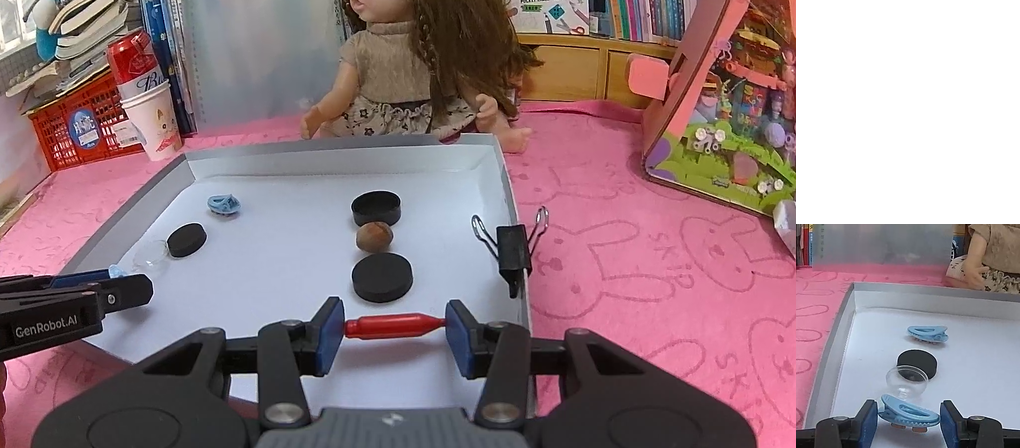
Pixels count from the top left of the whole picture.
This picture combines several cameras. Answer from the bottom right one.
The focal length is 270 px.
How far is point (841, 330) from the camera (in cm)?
23.5
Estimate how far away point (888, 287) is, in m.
0.297
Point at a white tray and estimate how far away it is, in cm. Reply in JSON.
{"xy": [984, 301], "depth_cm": 30.6}
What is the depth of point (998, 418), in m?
0.189
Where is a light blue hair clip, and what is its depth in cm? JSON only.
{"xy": [910, 414], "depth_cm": 15.6}
